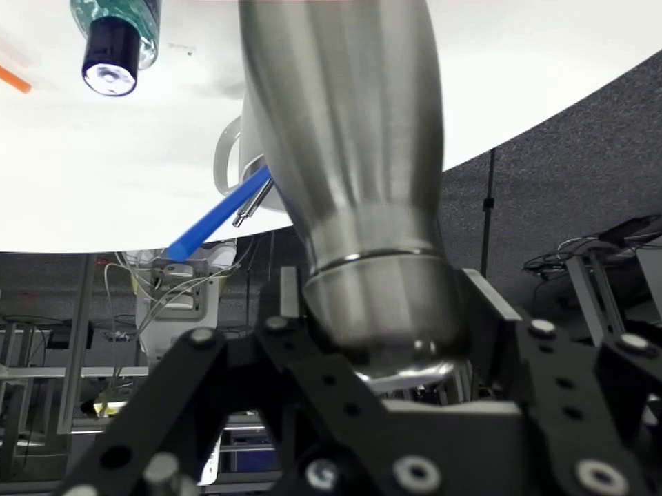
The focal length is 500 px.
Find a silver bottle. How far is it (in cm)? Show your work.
Location: (354, 171)
Opposite edges: (275, 183), (442, 166)
Size in the image = √((442 - 275)² + (183 - 166)²) = 168 px
Actual size ≈ 5.2 cm
Depth = focal length × actual size / size in the image = 500 × 5.2 / 168 = 15.5 cm
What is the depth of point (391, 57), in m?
0.149
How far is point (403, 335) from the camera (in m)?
0.132
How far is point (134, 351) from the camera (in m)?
4.668
